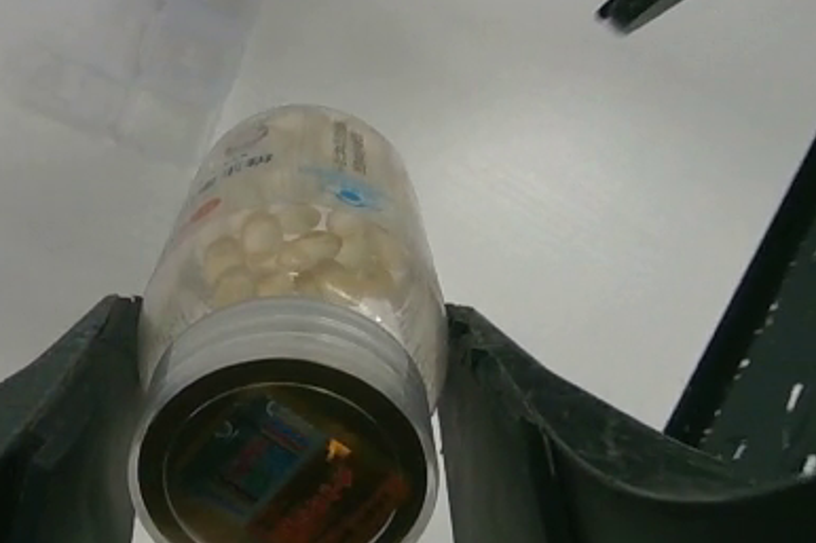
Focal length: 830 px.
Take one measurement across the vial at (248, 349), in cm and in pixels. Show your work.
Physical span ~ 4.6 cm
Opposite edges: (140, 343), (444, 360)
Apparent span = sqrt((444 - 140)**2 + (360 - 343)**2) = 304 px
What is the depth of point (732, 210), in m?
0.390
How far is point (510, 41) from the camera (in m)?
0.381
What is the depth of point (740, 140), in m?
0.394
